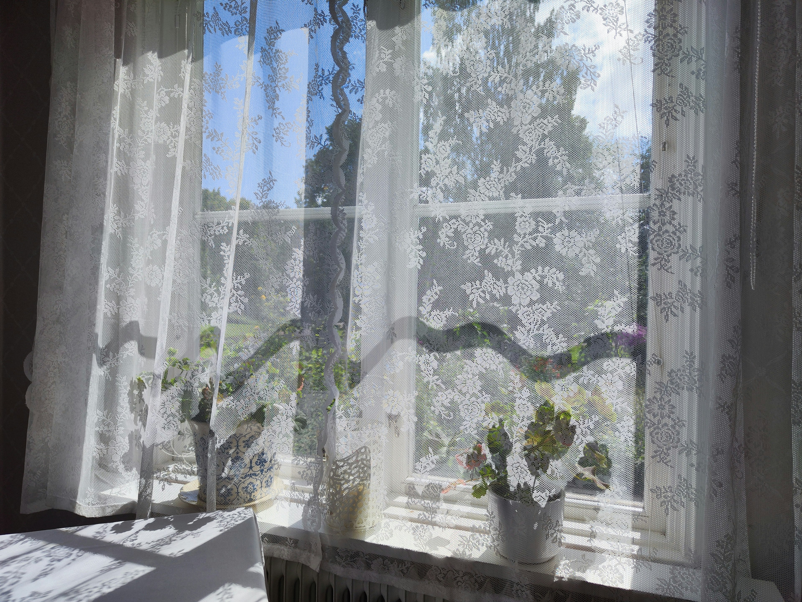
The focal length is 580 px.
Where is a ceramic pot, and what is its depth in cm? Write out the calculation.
Position in the image: (237, 465)
Opposite edges: (193, 421), (269, 498)
Apparent span = √((269 − 193)² + (498 − 421)²) = 108 px
Actual span ≈ 25.6 cm
Distance = focal length × actual span ÷ apparent span = 580 × 25.6 ÷ 108 = 137.5 cm
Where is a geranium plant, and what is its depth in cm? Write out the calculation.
Position in the image: (532, 453)
Opposite edges: (443, 490), (603, 445)
Apparent span = √((603 − 443)² + (490 − 445)²) = 166 px
Actual span ≈ 33.4 cm
Distance = focal length × actual span ÷ apparent span = 580 × 33.4 ÷ 166 = 116.7 cm
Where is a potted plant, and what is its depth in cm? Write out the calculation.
Position in the image: (236, 449)
Opposite edges: (172, 349), (260, 500)
Apparent span = √((260 − 172)² + (500 − 349)²) = 175 px
Actual span ≈ 41.3 cm
Distance = focal length × actual span ÷ apparent span = 580 × 41.3 ÷ 175 = 136.9 cm
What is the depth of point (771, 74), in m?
1.074
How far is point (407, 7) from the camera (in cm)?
125.4
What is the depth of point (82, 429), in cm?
151.6
